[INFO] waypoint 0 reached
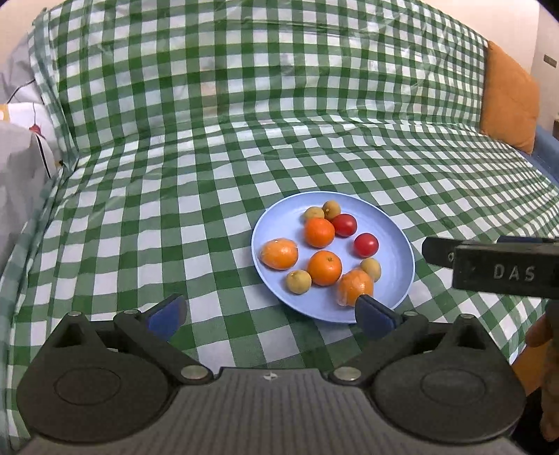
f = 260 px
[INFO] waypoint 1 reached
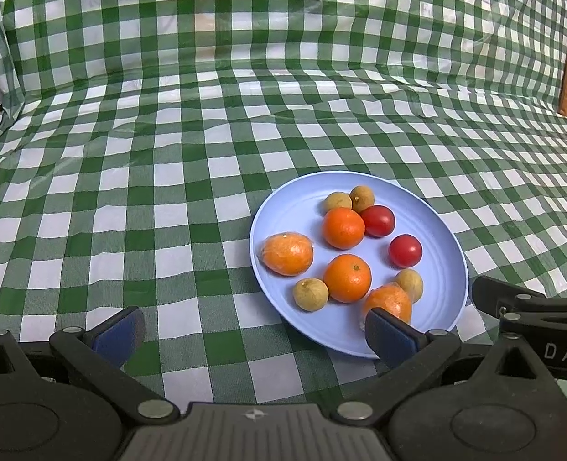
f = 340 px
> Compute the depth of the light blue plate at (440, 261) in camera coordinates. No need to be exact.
30 centimeters
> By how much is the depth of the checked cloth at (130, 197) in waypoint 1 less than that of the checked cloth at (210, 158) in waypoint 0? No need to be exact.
13 centimeters
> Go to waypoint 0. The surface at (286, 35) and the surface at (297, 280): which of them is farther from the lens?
the surface at (286, 35)
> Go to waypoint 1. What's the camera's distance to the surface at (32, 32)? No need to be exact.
35 centimeters
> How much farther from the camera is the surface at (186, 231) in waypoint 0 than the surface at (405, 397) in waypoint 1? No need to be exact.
27 centimeters
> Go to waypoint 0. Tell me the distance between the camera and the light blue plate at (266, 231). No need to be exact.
32 centimeters
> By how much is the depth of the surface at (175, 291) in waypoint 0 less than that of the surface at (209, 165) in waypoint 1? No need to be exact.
9 centimeters
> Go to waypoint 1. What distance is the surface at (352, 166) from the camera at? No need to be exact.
39 centimeters
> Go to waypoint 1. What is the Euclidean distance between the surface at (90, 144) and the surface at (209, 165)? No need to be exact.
15 centimeters
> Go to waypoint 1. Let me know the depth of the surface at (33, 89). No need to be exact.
42 centimeters
